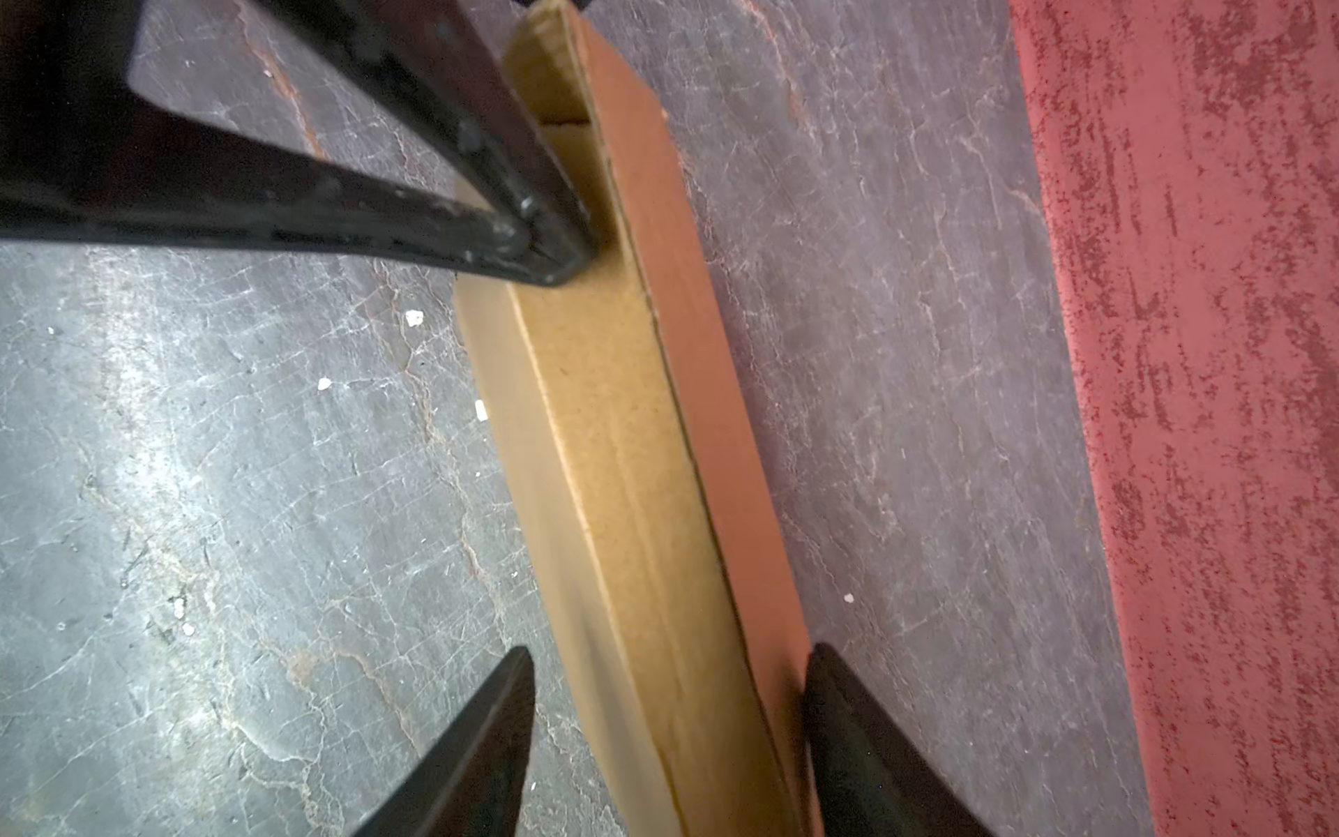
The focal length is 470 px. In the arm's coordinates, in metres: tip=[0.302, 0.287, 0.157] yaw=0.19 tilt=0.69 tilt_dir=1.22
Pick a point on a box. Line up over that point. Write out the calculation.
Box: at (623, 434)
Where the gripper would land: (656, 674)
Error right in the image ≈ -0.010 m
Error up in the image ≈ 0.045 m
Image right, in the arm's axes = (cos(yaw), sin(yaw)) = (cos(0.19), sin(0.19)) = (0.982, 0.189)
Image up, in the arm's axes = (-sin(yaw), cos(yaw)) = (-0.189, 0.982)
Move = error right × image right + error up × image up = -0.010 × (0.982, 0.189) + 0.045 × (-0.189, 0.982) = (-0.018, 0.042) m
Target = tip + move = (0.302, 0.287) + (-0.018, 0.042) = (0.284, 0.329) m
Length of the move = √((-0.018)² + 0.042²) = 0.046 m
Lined up to begin with (within 0.02 m)? 0.046 ≥ 0.02, so no
